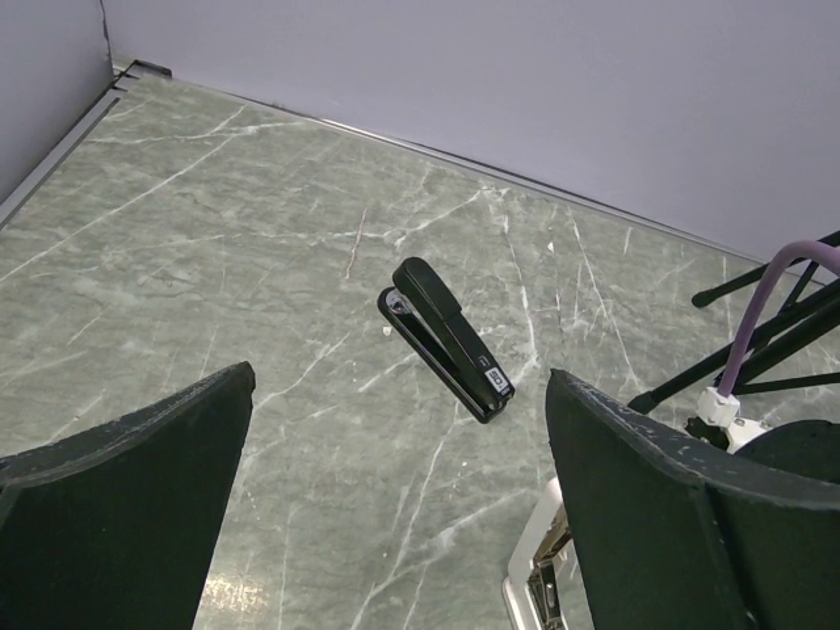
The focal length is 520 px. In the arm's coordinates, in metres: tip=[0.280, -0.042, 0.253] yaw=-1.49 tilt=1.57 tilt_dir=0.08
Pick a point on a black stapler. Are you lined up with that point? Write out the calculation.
Black stapler: pixel (421, 307)
Going straight down, the gripper lands at: (292, 574)
Gap right in the image: about 0.069 m
Gap up in the image: about 0.205 m
Image right, in the arm's axes = (cos(yaw), sin(yaw)) = (cos(-1.49), sin(-1.49)) = (0.081, -0.997)
Image up, in the arm's axes = (-sin(yaw), cos(yaw)) = (0.997, 0.081)
Move = gap right * image right + gap up * image up = 0.069 * (0.081, -0.997) + 0.205 * (0.997, 0.081) = (0.210, -0.052) m
Target = tip + move = (0.280, -0.042) + (0.210, -0.052) = (0.490, -0.094) m
Length of the move = sqrt(0.210^2 + (-0.052)^2) = 0.216 m
Lined up (within 0.02 m)? 0.216 >= 0.02, so no
